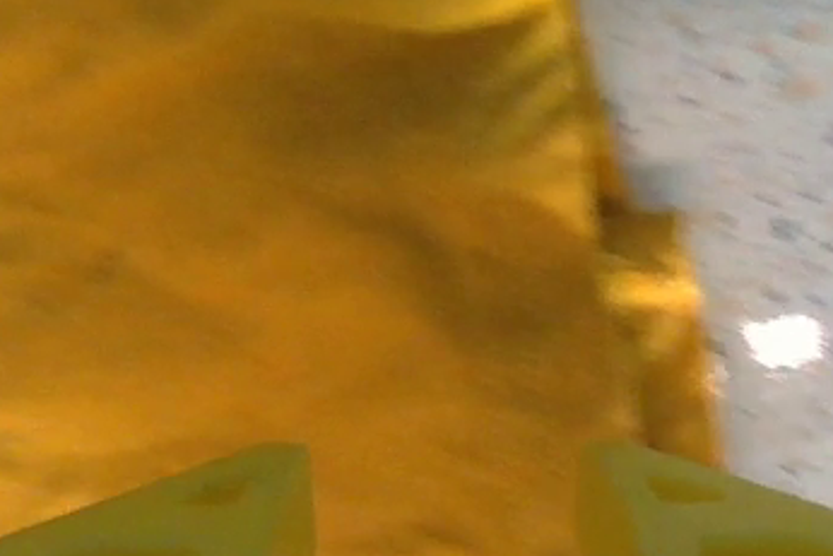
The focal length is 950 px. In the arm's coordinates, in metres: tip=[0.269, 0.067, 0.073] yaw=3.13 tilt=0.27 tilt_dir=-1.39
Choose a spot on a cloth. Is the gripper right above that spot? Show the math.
Cloth: pixel (102, 167)
Where the gripper would land: (460, 287)
Offset right in the picture ≈ -0.058 m
Offset up in the picture ≈ 0.018 m
Picture right, in the arm's axes = (cos(yaw), sin(yaw)) = (cos(3.13), sin(3.13)) = (-1.000, 0.012)
Picture up, in the arm's axes = (-sin(yaw), cos(yaw)) = (-0.012, -1.000)
Move = offset right * picture right + offset up * picture up = -0.058 * (-1.000, 0.012) + 0.018 * (-0.012, -1.000) = (0.058, -0.019) m
Goal = tip + move = (0.269, 0.067) + (0.058, -0.019) = (0.327, 0.048) m
Distance to move = sqrt(0.058^2 + (-0.019)^2) = 0.061 m
Lined up (within 0.02 m)? 0.061 >= 0.02, so no
